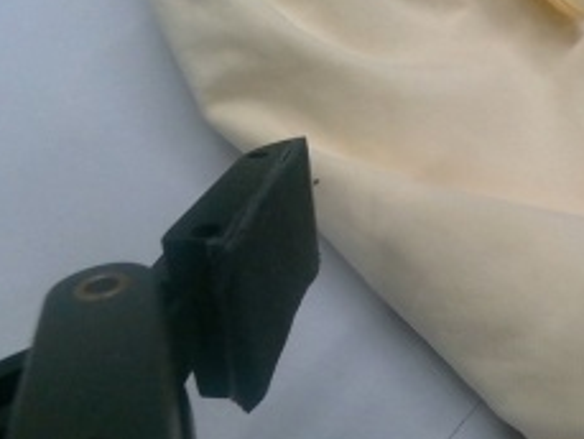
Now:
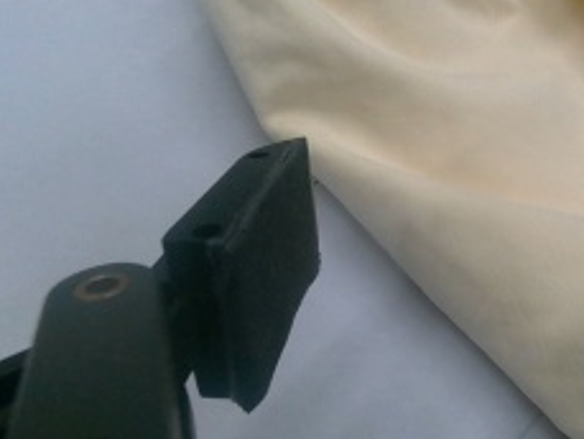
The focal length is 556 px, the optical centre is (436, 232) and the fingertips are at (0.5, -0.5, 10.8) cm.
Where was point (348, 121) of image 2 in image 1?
[291, 112]
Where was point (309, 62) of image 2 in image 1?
[249, 51]
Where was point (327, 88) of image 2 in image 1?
[268, 78]
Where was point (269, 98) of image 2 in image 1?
[209, 88]
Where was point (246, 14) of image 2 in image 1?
[185, 3]
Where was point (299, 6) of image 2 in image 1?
out of view
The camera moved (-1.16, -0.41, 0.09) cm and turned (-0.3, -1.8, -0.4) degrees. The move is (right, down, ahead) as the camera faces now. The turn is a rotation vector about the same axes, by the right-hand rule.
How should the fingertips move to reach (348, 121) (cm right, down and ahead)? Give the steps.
Same point in image 1: (291, 112)
Lens distortion: small
Corrected for the turn = (291, 112) rotated by (0.3, 1.8, 0.4) degrees = (310, 109)
Shift in x = 310 − 348 = -38 px
Pixels from centre = 310 − 436 = -126 px
Depth = (focal length × move right − pixels from centre × move ahead) ÷ shift = (556 × (-1.16) − (-126) × 0.09) ÷ (-38) = (-644.96 − (-11.34)) ÷ (-38) = -633.62 ÷ (-38) = 16.7 cm
Right of the camera = (x − centre x) × depth ÷ focal length = (348 − 436) × 16.7 ÷ 556 = -2.6 cm
Down from the camera = (y − centre y) × depth ÷ focal length = (121 − 232) × 16.7 ÷ 556 = -3.3 cm
Offset = (right, down, depth) − fingertips = (-2.6, -3.3, 16.7) − (0.5, -0.5, 10.8) = (-3.1, -2.8, 5.9) cm
Would the fingertips close on that exact spot? no
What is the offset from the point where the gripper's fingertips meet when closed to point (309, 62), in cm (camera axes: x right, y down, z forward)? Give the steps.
Same point in image 1: (249, 51)
Lens distortion: small
Corrected for the turn = (249, 51) rotated by (0.3, 1.8, 0.4) degrees = (269, 48)
Shift in x = 269 − 309 = -40 px
Pixels from centre = 269 − 436 = -167 px
Depth = (focal length × move right − pixels from centre × move ahead) ÷ shift = (556 × (-1.16) − (-167) × 0.09) ÷ (-40) = (-644.96 − (-15.03)) ÷ (-40) = -629.93 ÷ (-40) = 15.7 cm
Right of the camera = (x − centre x) × depth ÷ focal length = (309 − 436) × 15.7 ÷ 556 = -3.6 cm
Down from the camera = (y − centre y) × depth ÷ focal length = (62 − 232) × 15.7 ÷ 556 = -4.8 cm
Offset = (right, down, depth) − fingertips = (-3.6, -4.8, 15.7) − (0.5, -0.5, 10.8) = (-4.1, -4.3, 4.9) cm
Would the fingertips close on that exact spot? no
